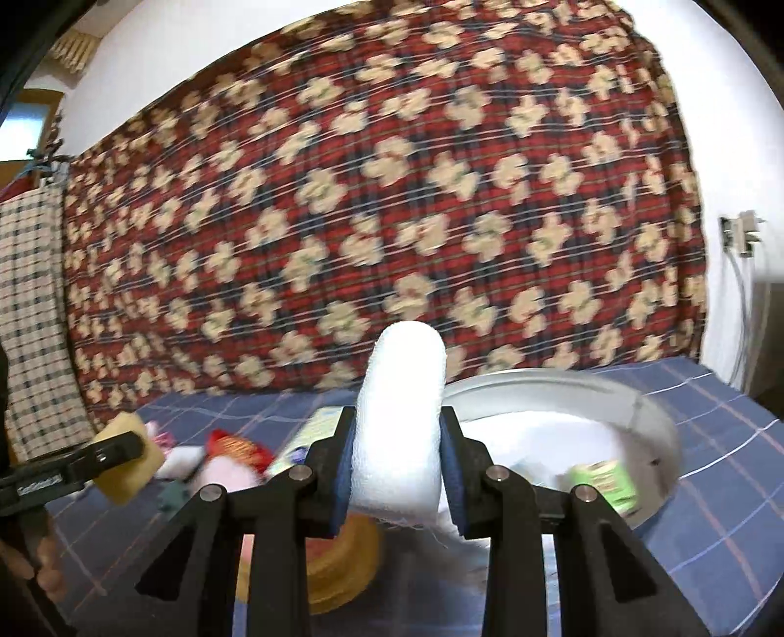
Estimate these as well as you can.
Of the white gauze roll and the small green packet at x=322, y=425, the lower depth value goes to the white gauze roll.
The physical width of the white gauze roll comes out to 2.9 centimetres.
